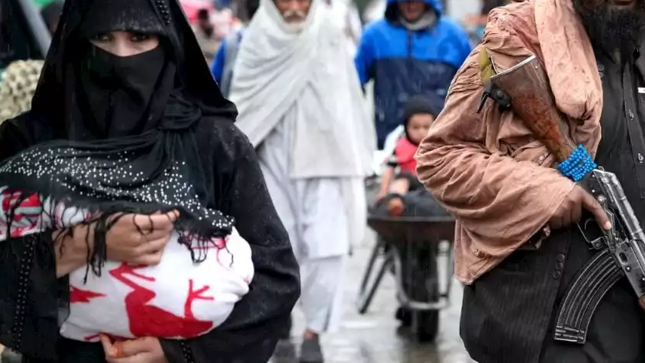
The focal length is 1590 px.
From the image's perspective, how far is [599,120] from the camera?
12.3 feet

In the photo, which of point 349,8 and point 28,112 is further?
point 349,8

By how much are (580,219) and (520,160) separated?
0.68ft

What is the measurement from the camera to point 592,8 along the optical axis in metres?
3.82

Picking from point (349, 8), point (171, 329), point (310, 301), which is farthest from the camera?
point (349, 8)

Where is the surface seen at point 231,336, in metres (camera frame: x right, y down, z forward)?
(-0.19, 0.32, 3.27)

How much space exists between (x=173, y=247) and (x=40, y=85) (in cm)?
45

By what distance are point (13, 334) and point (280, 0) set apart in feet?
16.2

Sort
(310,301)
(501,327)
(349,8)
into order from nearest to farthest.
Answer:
(501,327)
(310,301)
(349,8)

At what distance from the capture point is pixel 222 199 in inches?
132

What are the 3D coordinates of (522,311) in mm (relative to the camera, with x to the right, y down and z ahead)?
(480, 312, 3794)

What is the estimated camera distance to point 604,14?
379cm

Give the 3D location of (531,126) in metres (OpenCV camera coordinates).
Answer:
(0.49, -0.13, 3.74)

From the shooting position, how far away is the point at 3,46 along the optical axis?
27.8 feet

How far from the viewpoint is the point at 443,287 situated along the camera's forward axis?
9784mm

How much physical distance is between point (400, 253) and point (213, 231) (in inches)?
212

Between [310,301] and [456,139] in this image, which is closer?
[456,139]

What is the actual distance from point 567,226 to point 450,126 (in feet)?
1.33

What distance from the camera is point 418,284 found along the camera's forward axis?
834 centimetres

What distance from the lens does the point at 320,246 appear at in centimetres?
779

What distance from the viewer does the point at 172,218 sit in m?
3.15

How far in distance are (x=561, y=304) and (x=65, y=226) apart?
124 cm
